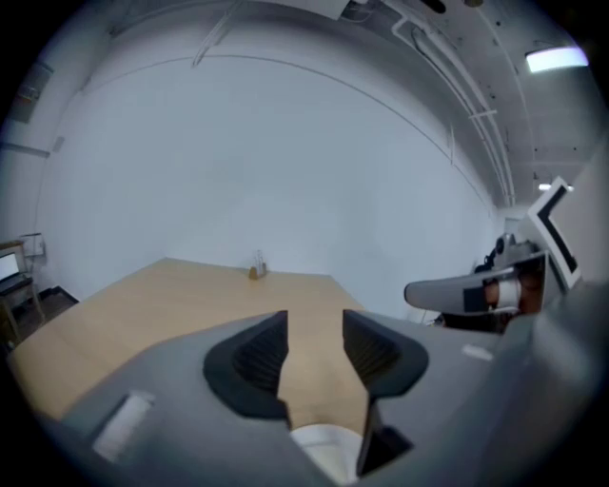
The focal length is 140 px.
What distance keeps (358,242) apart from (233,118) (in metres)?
0.98

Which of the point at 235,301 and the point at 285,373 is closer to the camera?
the point at 285,373

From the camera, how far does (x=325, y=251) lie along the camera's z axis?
2.617 ft

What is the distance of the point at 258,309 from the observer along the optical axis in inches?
15.83

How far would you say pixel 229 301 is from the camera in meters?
0.40

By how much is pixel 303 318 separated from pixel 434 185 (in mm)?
1558

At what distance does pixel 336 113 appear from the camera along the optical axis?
0.69 m

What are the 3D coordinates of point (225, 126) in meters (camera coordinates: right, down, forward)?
(-0.408, -0.589, 0.547)

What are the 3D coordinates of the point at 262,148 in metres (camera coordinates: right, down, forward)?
(-0.223, -0.468, 0.622)

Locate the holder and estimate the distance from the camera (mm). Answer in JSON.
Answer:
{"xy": [256, 266], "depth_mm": 596}

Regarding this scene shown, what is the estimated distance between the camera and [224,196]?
0.61 m

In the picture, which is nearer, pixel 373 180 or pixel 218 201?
pixel 218 201

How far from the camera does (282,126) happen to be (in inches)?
24.64

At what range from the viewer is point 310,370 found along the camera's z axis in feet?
0.77

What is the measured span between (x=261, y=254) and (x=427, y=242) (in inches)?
54.33

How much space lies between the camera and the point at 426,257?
43.52 inches

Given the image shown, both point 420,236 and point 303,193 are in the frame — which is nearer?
point 303,193

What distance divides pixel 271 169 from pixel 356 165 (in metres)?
0.50
